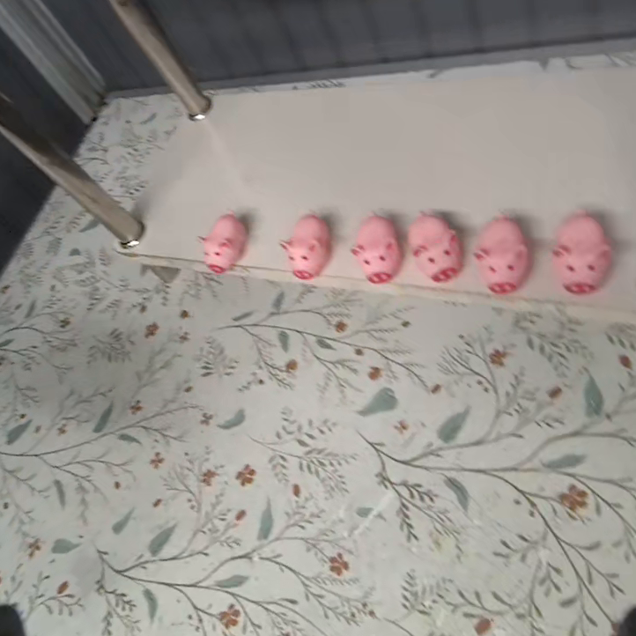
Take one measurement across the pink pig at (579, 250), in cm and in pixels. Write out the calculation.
Real span ≈ 4.3 cm
Edge pixels: (565, 221), (598, 287)
Span in pixels = √((598 - 565)² + (287 - 221)²) = 74 px
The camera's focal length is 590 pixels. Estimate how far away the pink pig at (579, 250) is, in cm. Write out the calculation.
Distance from the camera = focal length · real span / span in pixels = 590 · 4.3 / 74 = 34.3 cm
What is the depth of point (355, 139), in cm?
52.8
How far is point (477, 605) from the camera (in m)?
0.369
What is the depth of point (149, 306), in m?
0.624
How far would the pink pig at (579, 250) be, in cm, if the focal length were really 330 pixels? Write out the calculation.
Distance from the camera = focal length · real span / span in pixels = 330 · 4.3 / 74 = 19.2 cm
